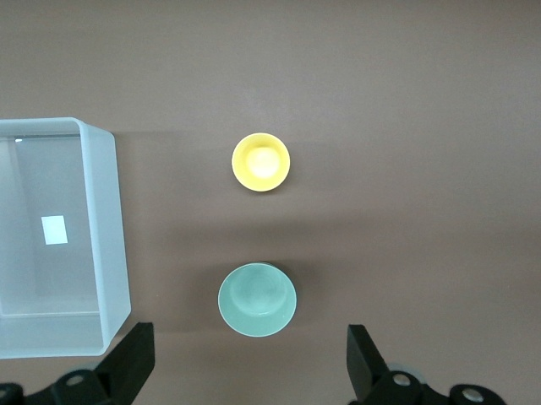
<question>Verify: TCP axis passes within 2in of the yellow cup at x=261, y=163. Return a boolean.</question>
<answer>false</answer>
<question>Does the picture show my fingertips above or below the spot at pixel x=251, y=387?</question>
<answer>above</answer>
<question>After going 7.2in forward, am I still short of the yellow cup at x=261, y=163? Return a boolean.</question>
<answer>true</answer>
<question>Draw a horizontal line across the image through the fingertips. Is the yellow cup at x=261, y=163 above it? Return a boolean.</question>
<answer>true</answer>
